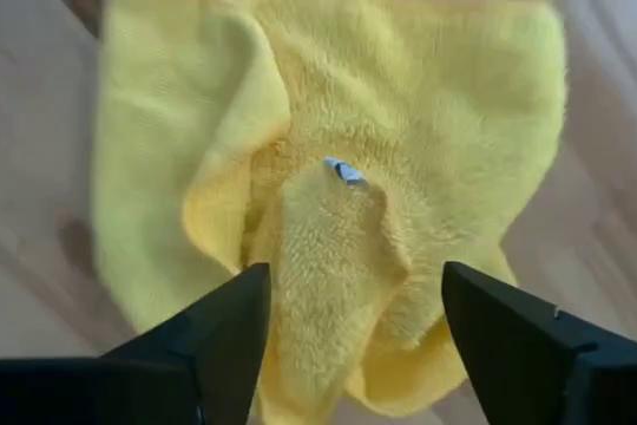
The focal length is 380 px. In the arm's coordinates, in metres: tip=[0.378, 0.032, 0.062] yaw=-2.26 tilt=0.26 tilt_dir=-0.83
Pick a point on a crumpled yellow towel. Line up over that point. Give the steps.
Crumpled yellow towel: at (330, 236)
Where the gripper would land: (351, 254)
Gap right in the picture ≈ -0.008 m
Gap up in the picture ≈ 0.006 m
Picture right, in the arm's axes = (cos(yaw), sin(yaw)) = (cos(-2.26), sin(-2.26)) = (-0.636, -0.772)
Picture up, in the arm's axes = (-sin(yaw), cos(yaw)) = (0.772, -0.636)
Move = gap right × picture right + gap up × picture up = -0.008 × (-0.636, -0.772) + 0.006 × (0.772, -0.636) = (0.010, 0.002) m
New position = tip + move = (0.378, 0.032) + (0.010, 0.002) = (0.388, 0.034) m
Distance to move = √(0.010² + 0.002²) = 0.010 m
Lined up to begin with (within 0.02 m)? 0.010 < 0.02, so yes
